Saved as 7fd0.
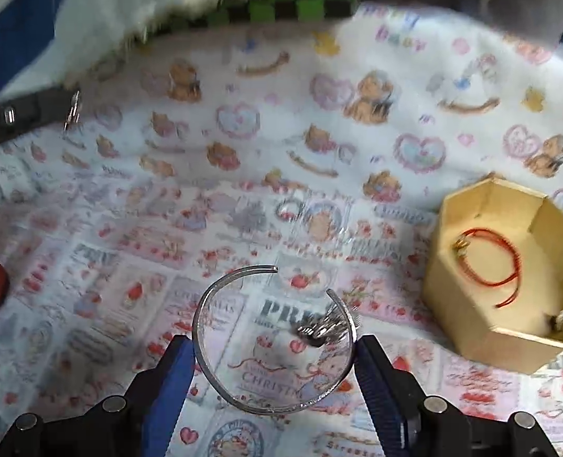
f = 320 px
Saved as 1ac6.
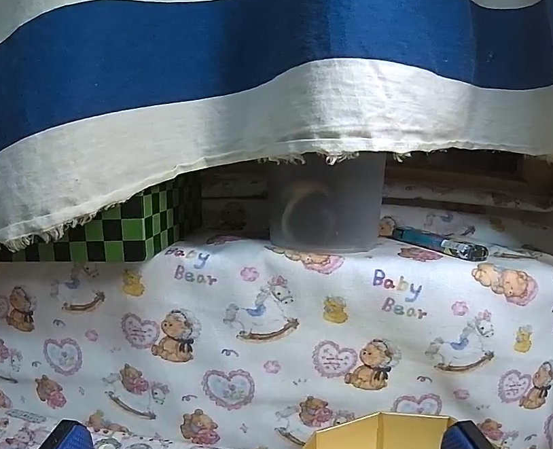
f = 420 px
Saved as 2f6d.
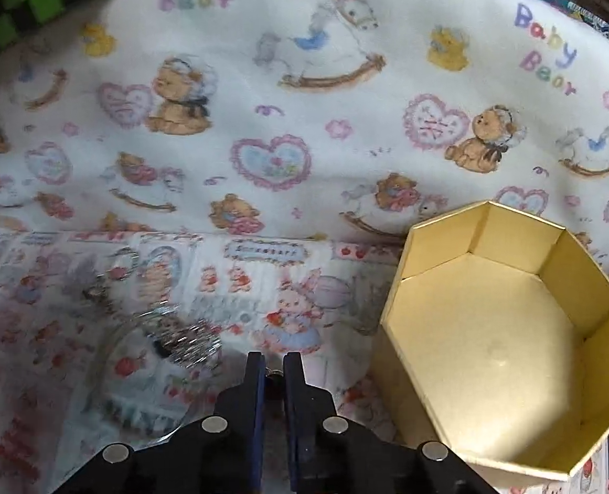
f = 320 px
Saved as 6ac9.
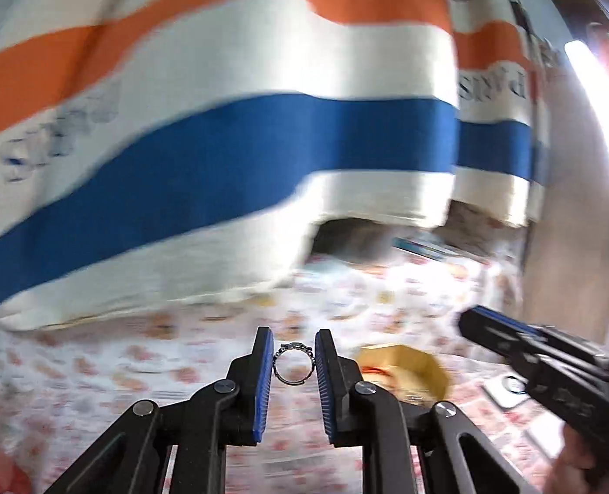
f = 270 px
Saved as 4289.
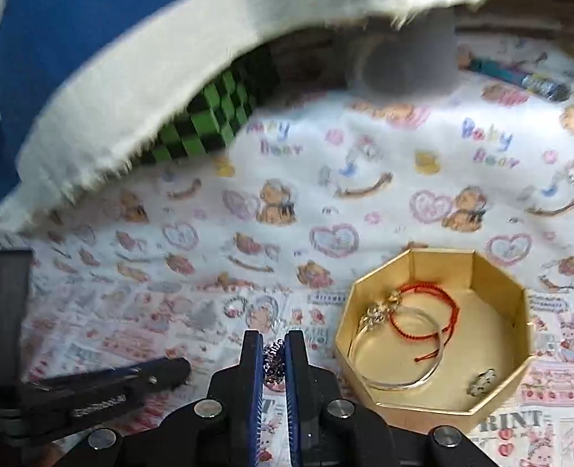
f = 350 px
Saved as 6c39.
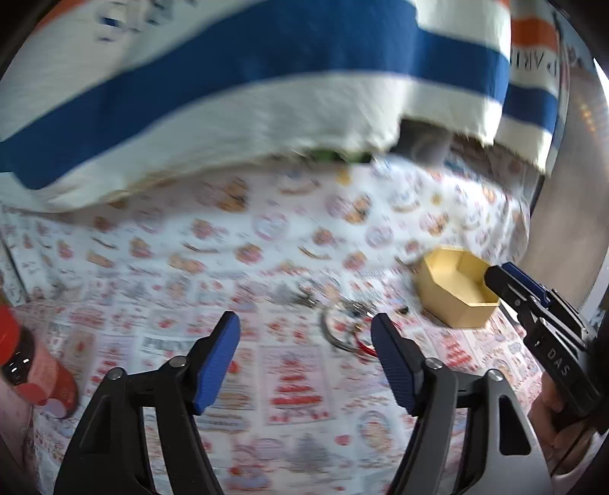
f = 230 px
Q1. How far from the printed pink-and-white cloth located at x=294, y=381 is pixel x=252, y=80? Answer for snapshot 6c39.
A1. about 0.209 m

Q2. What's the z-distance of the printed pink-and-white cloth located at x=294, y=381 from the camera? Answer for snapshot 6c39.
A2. about 0.168 m

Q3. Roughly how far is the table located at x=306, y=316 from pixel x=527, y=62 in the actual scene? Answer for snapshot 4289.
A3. about 0.281 m

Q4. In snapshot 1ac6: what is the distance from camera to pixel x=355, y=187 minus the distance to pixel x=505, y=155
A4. about -0.139 m

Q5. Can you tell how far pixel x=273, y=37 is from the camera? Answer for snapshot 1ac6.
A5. about 0.216 m

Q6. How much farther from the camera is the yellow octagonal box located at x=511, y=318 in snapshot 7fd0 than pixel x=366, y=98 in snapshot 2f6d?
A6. 0.044 m

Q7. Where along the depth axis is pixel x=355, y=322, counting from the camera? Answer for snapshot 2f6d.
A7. about 0.149 m

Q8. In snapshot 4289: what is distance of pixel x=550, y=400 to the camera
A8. about 0.152 m

